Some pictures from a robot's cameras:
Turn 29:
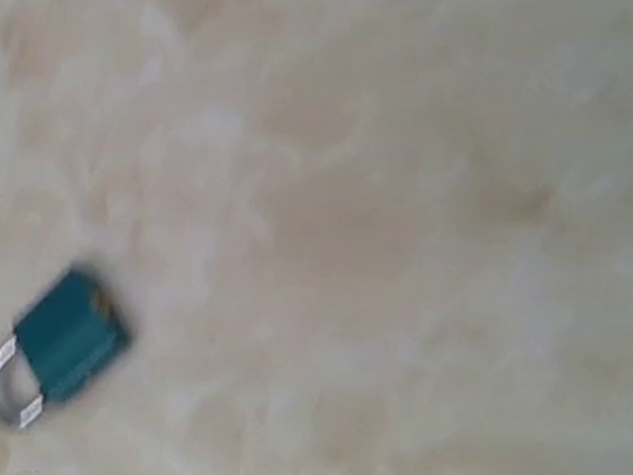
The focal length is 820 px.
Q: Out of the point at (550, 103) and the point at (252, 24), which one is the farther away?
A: The point at (252, 24).
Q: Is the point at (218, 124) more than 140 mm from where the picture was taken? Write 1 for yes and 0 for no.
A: 1
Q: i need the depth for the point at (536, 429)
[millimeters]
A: 228 mm.
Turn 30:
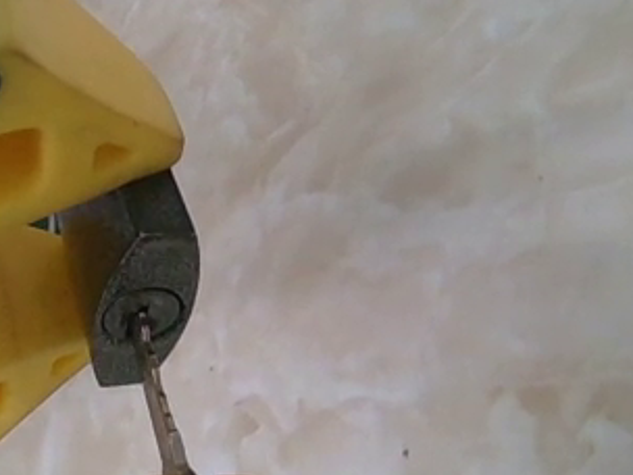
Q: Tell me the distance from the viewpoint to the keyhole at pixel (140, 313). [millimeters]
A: 106 mm.
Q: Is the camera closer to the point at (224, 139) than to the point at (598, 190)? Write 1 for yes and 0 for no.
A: 0
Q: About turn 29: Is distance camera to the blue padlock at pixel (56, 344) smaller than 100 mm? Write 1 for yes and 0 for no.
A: 0
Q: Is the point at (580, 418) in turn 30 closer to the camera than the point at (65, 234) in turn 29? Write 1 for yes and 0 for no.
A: 1
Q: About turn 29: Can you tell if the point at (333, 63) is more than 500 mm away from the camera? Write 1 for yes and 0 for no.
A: 0
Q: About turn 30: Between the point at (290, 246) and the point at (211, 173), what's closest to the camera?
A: The point at (290, 246).
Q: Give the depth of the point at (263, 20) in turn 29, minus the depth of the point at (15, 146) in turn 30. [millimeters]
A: 205 mm.
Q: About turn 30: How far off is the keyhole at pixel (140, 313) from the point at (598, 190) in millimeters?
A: 128 mm.
